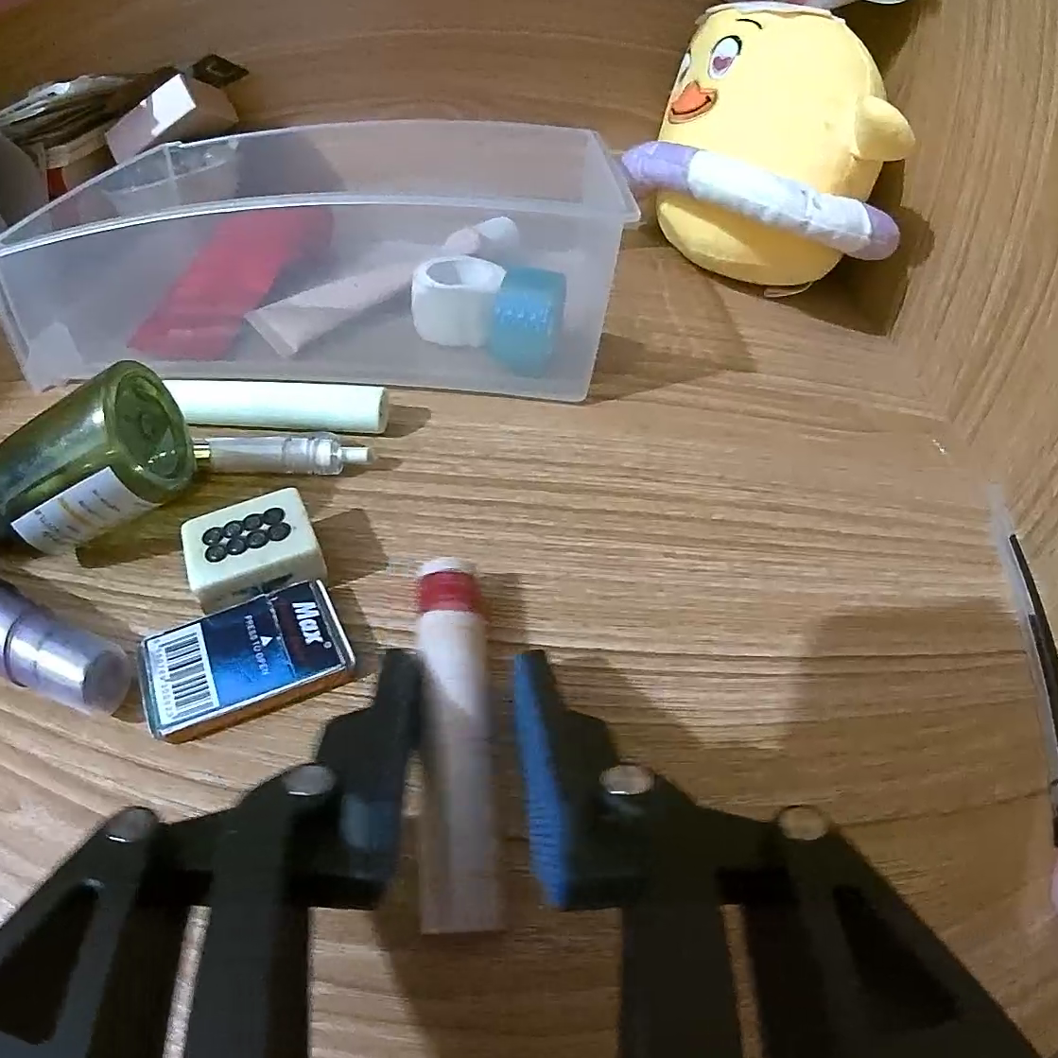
(1) For the yellow bunny-eared plush to end up at the white tape roll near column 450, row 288, does it shift right or left?
Solution: left
(2) Up or down in the image: which way must the white tape roll move to reach the yellow bunny-eared plush?
Solution: up
(3) Does the width of the white tape roll exceed 1.1 cm? (yes/no)
Solution: yes
